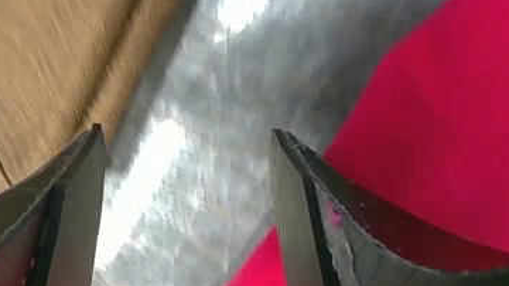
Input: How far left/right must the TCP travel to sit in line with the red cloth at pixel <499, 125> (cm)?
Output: 5.9cm right
